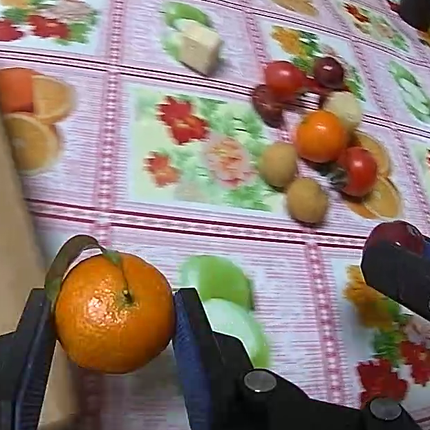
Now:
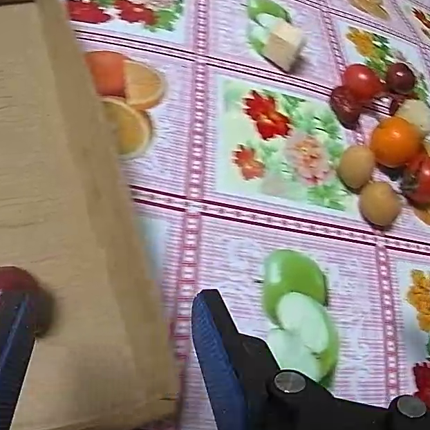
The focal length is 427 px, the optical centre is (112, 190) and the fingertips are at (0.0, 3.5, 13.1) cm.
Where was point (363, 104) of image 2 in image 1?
[287, 100]
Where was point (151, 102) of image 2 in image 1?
[60, 115]
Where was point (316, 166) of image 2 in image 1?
[236, 168]
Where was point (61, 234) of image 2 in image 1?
out of view
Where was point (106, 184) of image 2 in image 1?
[6, 202]
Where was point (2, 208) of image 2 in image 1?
out of view
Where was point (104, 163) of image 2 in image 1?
[4, 181]
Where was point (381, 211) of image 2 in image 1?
[308, 207]
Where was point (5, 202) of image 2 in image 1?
out of view
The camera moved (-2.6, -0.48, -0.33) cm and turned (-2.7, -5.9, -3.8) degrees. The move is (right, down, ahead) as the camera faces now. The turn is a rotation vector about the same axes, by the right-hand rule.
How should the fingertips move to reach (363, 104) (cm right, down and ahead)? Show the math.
Match in image 1: (287, 100)
Lens distortion: too large to triangulate
Depth: about 27.4 cm
Right of the camera: about 18.8 cm
Down from the camera: about -6.5 cm
From the fingertips = (right, down, depth) - fingertips = (18.8, -6.5, 27.4) - (0.0, 3.5, 13.1) = (18.8, -10.0, 14.3) cm
Is that point where the fingertips would close? no
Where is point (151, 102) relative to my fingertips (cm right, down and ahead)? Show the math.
Match in image 1: (60, 115)
Lens distortion: small
Without the rotation = (60, 115) rotated by (2.7, 5.9, 3.8) degrees = (110, 93)
Shift in x = 110 - 151 = -41 px
Pixels from centre = 110 - 112 = -2 px
Depth = (focal length * move right - pixels from centre * move ahead) / shift = (427 * (-2.6) - (-2) * (-0.33)) / (-41) = (-1110.2 - 0.66) / (-41) = -1110.86 / (-41) = 27.1 cm
Right of the camera: about 2.6 cm
Down from the camera: about -5.7 cm
From the fingertips = (right, down, depth) - fingertips = (2.6, -5.7, 27.1) - (0.0, 3.5, 13.1) = (2.6, -9.2, 14.0) cm
Is that point where the fingertips would close? no
